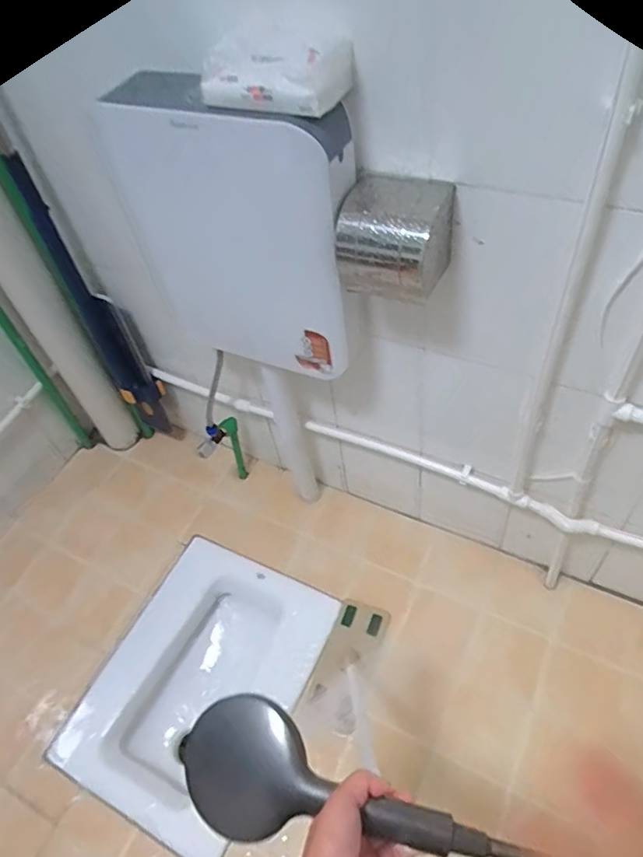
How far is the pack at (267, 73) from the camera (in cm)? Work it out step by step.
Endpoints: (203, 63), (354, 79)
Real size ≈ 17.9 cm
Apparent size = sqrt((354 - 203)^2 + (79 - 63)^2) = 152 px
Focal length ≈ 570 px
Depth = focal length * real size / apparent size = 570 * 17.9 / 152 = 67.1 cm
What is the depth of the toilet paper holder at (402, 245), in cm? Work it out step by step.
Endpoints: (394, 175), (394, 299)
Real size ≈ 16.6 cm
Apparent size = 299 - 175 = 124 px
Depth = focal length * real size / apparent size = 570 * 16.6 / 124 = 76.3 cm
